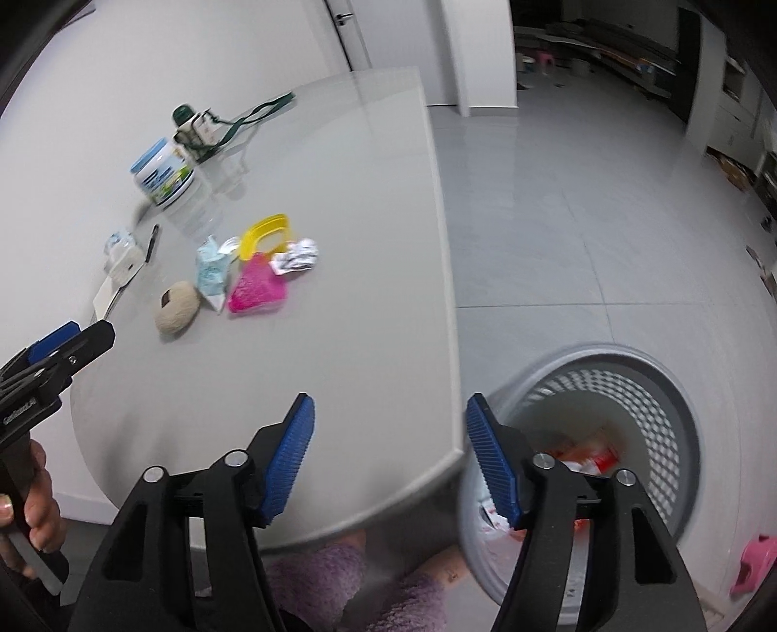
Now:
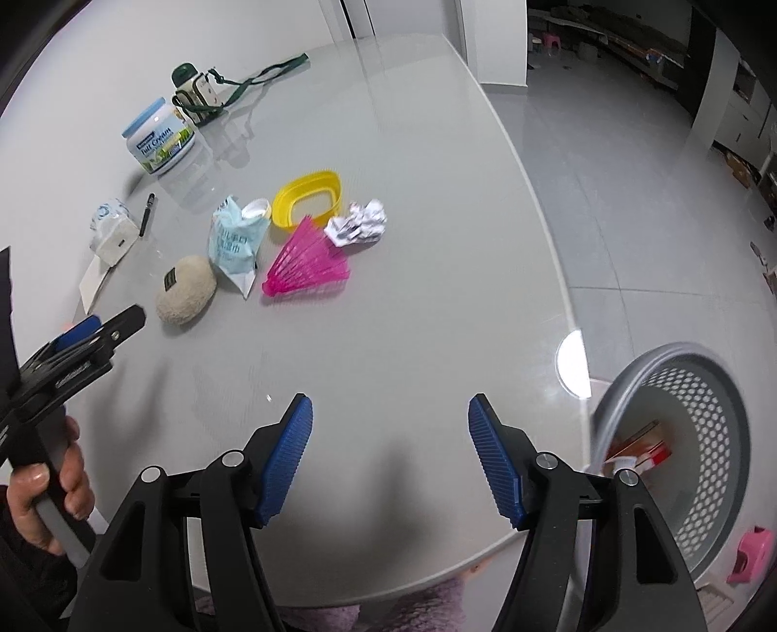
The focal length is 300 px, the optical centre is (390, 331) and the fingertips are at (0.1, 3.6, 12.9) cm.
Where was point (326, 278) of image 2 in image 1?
[270, 300]
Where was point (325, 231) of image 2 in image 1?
[270, 263]
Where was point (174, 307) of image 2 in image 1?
[168, 319]
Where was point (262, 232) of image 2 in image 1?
[227, 265]
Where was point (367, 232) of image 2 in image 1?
[299, 263]
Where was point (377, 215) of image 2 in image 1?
[307, 250]
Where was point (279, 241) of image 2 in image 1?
[245, 271]
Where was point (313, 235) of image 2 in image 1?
[261, 267]
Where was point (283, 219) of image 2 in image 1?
[247, 254]
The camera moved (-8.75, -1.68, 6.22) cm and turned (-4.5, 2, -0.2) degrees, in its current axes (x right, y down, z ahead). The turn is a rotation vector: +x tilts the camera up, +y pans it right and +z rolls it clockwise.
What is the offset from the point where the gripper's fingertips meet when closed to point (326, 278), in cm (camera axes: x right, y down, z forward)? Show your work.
Match in image 1: (270, 300)
Lens distortion: too large to triangulate
Depth ≈ 21.7 cm
Right of the camera ≈ -4.8 cm
Down from the camera ≈ -4.0 cm
From the fingertips = (right, down, depth) - fingertips = (-4.8, -4.0, 21.7) - (0.1, 3.6, 12.9) = (-4.9, -7.6, 8.8) cm
Between the fingers? no
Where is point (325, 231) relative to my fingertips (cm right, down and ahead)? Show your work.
Match in image 1: (270, 263)
Lens distortion: too large to triangulate
Depth ≈ 23.3 cm
Right of the camera ≈ -5.4 cm
Down from the camera ≈ -8.3 cm
From the fingertips = (right, down, depth) - fingertips = (-5.4, -8.3, 23.3) - (0.1, 3.6, 12.9) = (-5.5, -11.9, 10.4) cm
Between the fingers? no
